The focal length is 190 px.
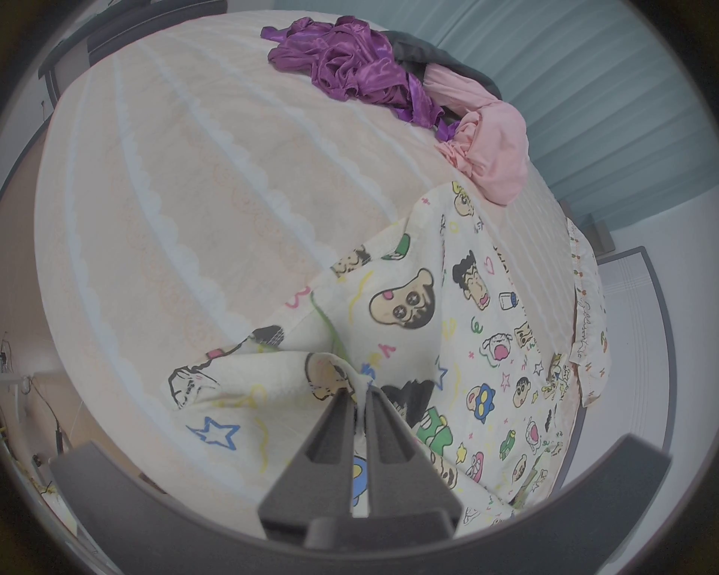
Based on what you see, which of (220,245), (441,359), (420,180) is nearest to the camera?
(220,245)

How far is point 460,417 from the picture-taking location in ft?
0.504

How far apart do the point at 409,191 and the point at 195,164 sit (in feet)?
0.647

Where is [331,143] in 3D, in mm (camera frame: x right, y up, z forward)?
(-26, 140, 162)

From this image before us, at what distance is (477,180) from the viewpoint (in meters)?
0.241

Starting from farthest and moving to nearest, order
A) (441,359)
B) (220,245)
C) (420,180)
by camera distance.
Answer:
(420,180), (441,359), (220,245)

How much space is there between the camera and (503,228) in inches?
10.24

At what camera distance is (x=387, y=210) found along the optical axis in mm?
169

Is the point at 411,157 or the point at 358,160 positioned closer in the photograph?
the point at 358,160

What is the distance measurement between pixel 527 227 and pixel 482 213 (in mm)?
202

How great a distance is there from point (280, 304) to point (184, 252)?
7.4cm

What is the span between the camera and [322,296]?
0.127 metres

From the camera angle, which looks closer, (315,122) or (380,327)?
(380,327)

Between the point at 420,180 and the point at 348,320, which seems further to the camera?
the point at 420,180

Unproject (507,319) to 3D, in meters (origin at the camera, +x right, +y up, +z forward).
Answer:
(0.187, -0.040, 0.205)

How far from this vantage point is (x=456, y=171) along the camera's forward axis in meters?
0.236

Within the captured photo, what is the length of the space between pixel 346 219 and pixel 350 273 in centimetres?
4.7

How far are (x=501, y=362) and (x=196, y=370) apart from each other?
0.934 feet

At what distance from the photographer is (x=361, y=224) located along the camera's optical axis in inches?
6.13

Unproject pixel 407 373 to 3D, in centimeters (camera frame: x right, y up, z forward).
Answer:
(3.3, -5.8, 12.3)

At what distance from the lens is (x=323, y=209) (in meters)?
0.146

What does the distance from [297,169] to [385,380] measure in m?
0.176

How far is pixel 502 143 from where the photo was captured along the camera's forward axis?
18.9 cm
